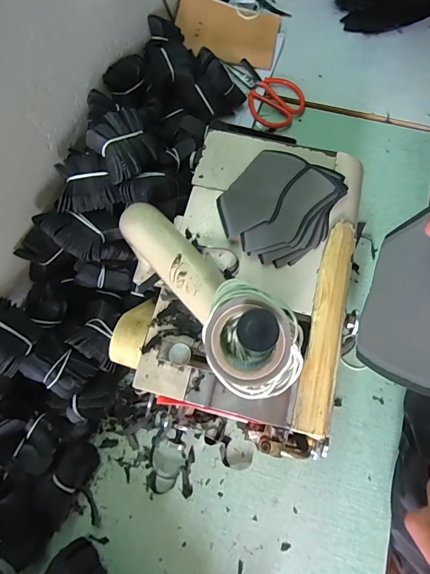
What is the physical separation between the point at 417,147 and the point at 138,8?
524 millimetres

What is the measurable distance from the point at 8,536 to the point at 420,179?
765 millimetres

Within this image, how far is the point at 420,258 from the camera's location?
24.7 cm

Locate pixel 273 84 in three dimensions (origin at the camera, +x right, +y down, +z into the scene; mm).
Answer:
(111, -385, 606)

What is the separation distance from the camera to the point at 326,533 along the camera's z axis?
19.06 inches

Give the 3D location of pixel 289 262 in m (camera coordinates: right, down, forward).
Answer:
(0.091, -0.034, 0.413)

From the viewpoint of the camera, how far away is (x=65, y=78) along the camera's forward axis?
1.404ft

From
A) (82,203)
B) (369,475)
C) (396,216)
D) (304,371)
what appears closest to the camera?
(304,371)

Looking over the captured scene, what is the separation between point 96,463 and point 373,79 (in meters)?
0.769

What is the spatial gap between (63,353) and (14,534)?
21.7cm

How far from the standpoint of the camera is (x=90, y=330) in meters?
0.477

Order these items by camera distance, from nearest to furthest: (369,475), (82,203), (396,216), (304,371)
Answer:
(304,371) < (82,203) < (369,475) < (396,216)

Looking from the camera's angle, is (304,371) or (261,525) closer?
(304,371)

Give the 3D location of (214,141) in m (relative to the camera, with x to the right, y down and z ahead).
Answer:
(0.001, -0.203, 0.456)

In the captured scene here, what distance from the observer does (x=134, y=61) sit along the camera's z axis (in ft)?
1.682

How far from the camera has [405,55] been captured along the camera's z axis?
0.598 meters

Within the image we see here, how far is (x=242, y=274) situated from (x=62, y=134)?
12.13 inches

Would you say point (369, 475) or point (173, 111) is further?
point (173, 111)

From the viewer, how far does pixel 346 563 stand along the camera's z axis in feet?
1.557

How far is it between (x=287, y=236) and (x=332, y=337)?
0.124 meters

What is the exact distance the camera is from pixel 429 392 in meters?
0.225

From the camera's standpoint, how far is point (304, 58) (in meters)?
0.607

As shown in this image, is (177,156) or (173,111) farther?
(173,111)
